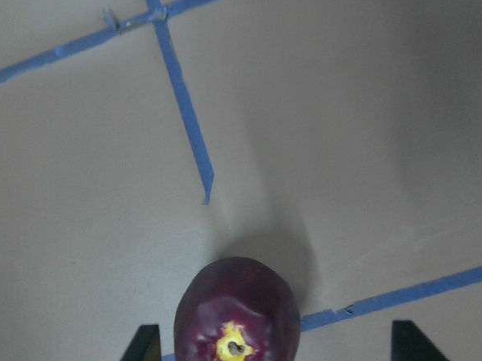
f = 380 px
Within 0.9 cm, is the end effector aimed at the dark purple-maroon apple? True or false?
false
